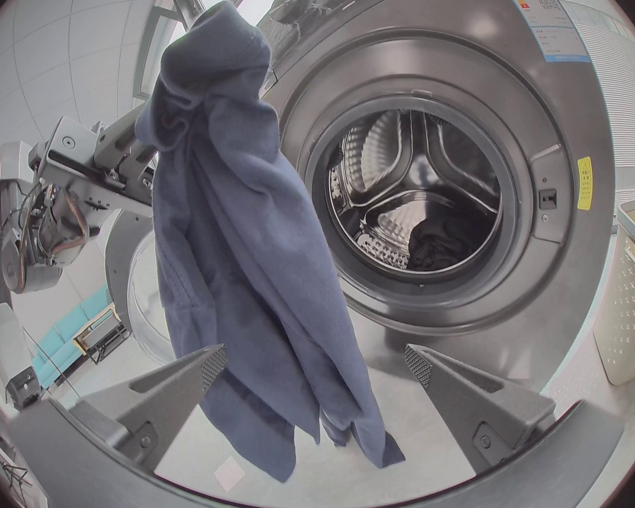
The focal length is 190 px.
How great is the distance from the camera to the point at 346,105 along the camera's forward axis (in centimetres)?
20.2

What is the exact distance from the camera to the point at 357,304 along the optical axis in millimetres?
424

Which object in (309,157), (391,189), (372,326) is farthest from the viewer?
(391,189)

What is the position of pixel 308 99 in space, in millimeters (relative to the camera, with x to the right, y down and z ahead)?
(-11, -215, 224)

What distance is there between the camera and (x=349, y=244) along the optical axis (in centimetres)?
40.7

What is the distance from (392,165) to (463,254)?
284mm

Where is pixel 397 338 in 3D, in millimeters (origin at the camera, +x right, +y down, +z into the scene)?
(180, 188, 398)

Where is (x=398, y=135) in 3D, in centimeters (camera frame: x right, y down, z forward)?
(20.5, -29.4, 41.5)

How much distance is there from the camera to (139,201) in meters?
0.262

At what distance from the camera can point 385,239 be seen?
616 millimetres

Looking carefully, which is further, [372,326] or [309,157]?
[372,326]

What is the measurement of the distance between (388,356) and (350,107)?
0.537 metres

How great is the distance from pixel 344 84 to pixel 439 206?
0.400m

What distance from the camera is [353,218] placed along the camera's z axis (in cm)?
58.0

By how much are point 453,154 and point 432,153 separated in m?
0.049

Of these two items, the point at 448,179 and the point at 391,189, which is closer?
the point at 448,179

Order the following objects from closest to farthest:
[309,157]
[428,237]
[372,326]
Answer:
[309,157] → [428,237] → [372,326]

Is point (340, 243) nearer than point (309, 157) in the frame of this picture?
No

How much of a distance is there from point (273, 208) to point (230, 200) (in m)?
0.025

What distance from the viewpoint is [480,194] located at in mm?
380

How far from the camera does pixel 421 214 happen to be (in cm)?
49.7

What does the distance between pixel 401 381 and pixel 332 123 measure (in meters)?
0.620

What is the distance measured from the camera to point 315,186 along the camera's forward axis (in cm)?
32.0
